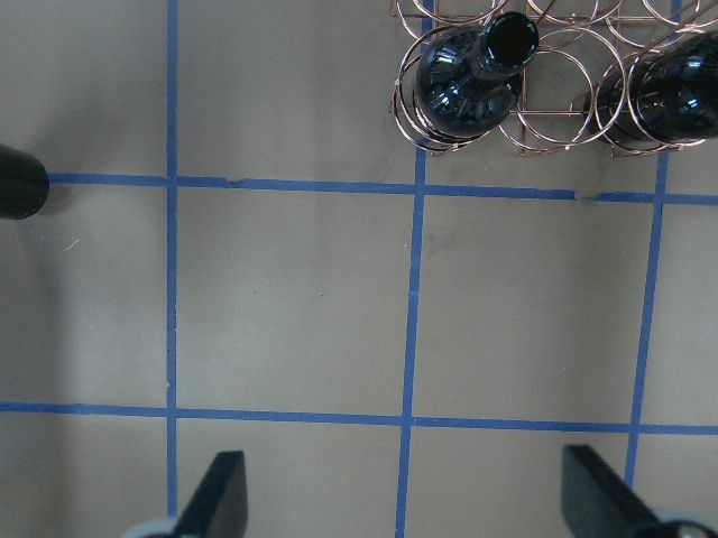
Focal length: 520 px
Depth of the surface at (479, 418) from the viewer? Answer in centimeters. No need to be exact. The surface at (479, 418) sits about 55cm away.
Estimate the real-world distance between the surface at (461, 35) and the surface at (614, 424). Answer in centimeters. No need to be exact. About 43cm, straight-line.
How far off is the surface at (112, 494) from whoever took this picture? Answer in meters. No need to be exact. Somewhere near 0.56m.
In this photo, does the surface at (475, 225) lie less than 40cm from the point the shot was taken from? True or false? false
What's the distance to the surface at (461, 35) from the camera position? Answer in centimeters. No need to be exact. About 33cm from the camera.
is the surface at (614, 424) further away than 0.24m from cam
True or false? true
